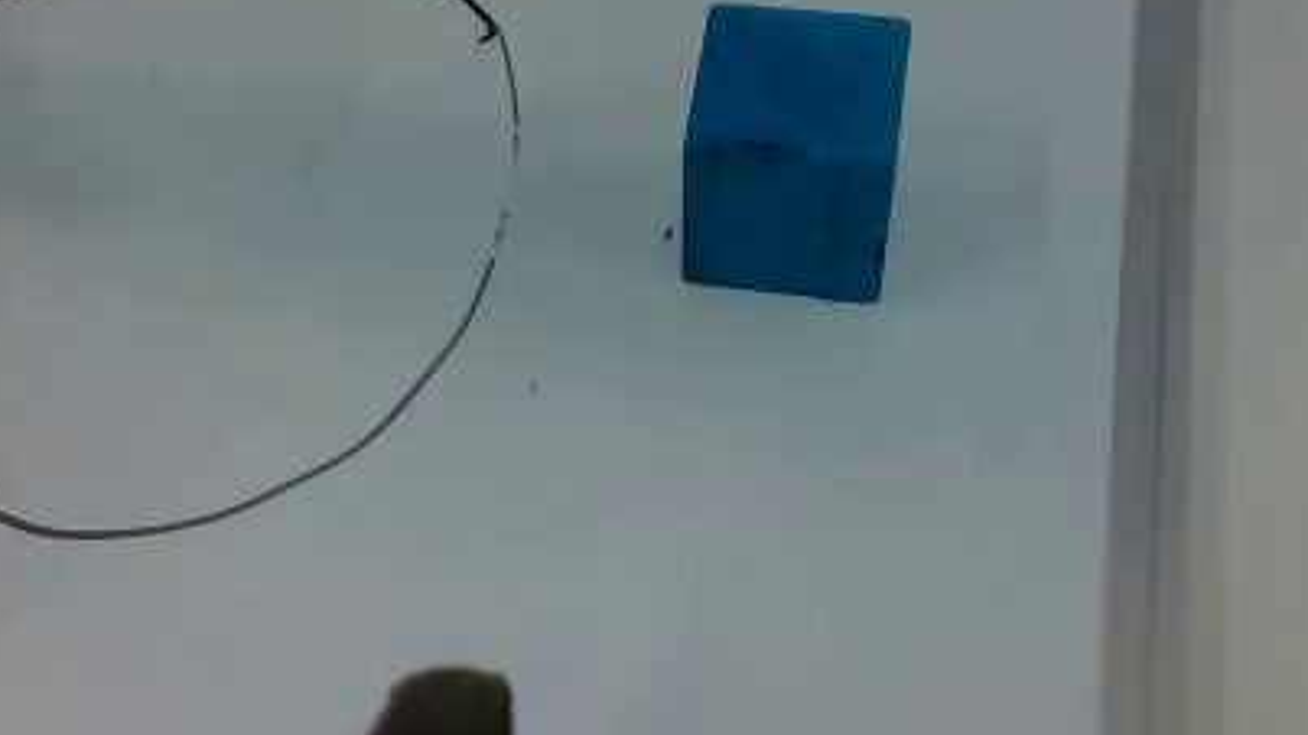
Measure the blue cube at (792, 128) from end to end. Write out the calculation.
Actual size ≈ 6.7 cm
Endpoints: (776, 290), (805, 12)
Size in pixels = √((805 - 776)² + (290 - 12)²) = 280 px
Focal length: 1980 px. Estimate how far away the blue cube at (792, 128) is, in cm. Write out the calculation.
Distance from the camera = focal length × actual size / size in pixels = 1980 × 6.7 / 280 = 47.4 cm
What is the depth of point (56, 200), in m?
0.517
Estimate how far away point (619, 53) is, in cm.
54.1
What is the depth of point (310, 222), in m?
0.506
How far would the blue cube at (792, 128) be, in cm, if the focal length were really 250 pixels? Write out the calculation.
Distance from the camera = focal length × actual size / size in pixels = 250 × 6.7 / 280 = 6.0 cm
